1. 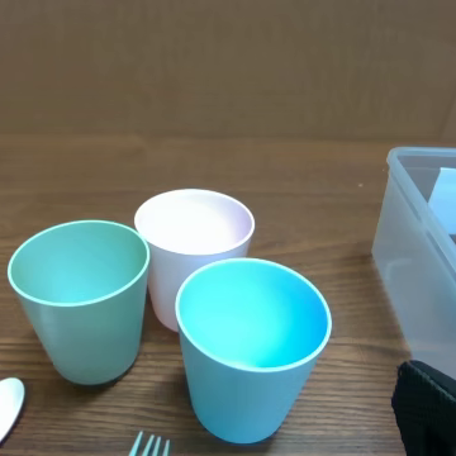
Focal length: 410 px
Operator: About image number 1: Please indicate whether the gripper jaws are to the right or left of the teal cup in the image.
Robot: right
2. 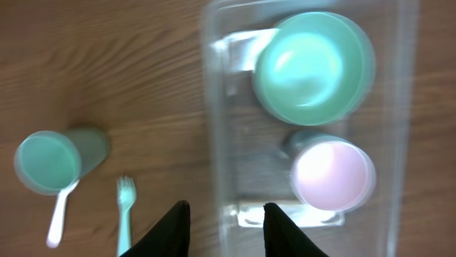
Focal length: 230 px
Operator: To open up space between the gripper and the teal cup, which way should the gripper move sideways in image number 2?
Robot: right
